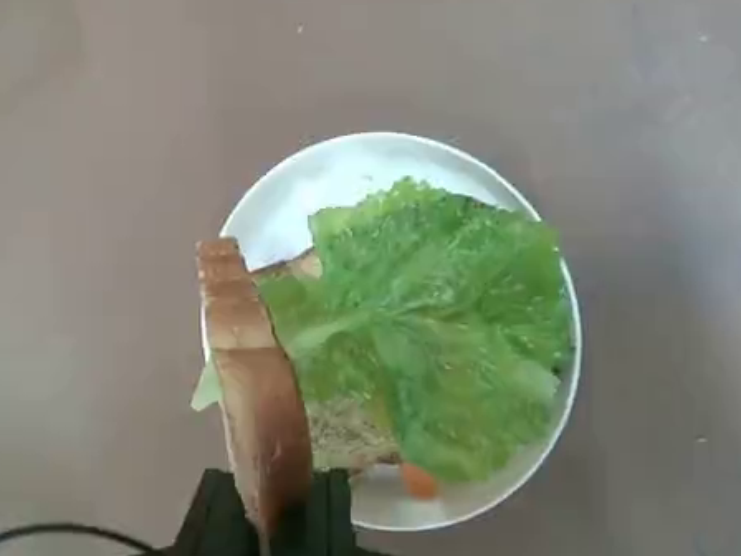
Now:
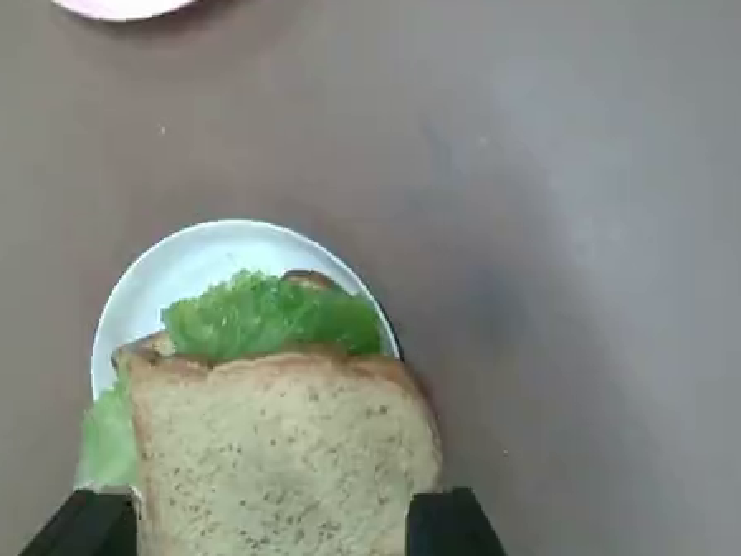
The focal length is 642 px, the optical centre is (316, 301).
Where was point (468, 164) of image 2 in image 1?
[693, 66]
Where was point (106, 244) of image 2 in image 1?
[229, 159]
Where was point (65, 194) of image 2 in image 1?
[186, 102]
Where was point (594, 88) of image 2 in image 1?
out of view
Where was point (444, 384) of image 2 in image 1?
[630, 344]
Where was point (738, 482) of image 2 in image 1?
out of view
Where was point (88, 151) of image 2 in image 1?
[215, 53]
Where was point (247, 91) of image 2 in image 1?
out of view
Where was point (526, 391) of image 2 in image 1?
out of view
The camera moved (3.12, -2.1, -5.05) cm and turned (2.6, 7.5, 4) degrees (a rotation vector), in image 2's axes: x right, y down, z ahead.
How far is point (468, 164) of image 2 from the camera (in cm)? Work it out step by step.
Match in image 1: (693, 66)
Lens distortion: small
Without the rotation = (693, 66) rotated by (-2.6, -7.5, -4) degrees = (568, 91)
Disparity in x = 568 − 468 = 100 px
Pixels from centre = 568 − 316 = 252 px
Depth = (focal length × move right − pixels from centre × move ahead) / disparity = (642 × 3.12 − 252 × (-5.05)) / 100 = (2003.04 − (-1272.6)) / 100 = 3275.64 / 100 = 32.8 cm
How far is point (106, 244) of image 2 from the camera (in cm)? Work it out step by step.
Match in image 1: (229, 159)
Lens distortion: small
Without the rotation = (229, 159) rotated by (-2.6, -7.5, -4) degrees = (134, 195)
Disparity in y = 195 − 244 = -49 px
Pixels from centre = 195 − 301 = -106 px
Depth = (focal length × move down − pixels from centre × move ahead) / disparity = (642 × (-2.1) − (-106) × (-5.05)) / (-49) = (-1348.2 − 535.3) / (-49) = -1883.5 / (-49) = 38.4 cm
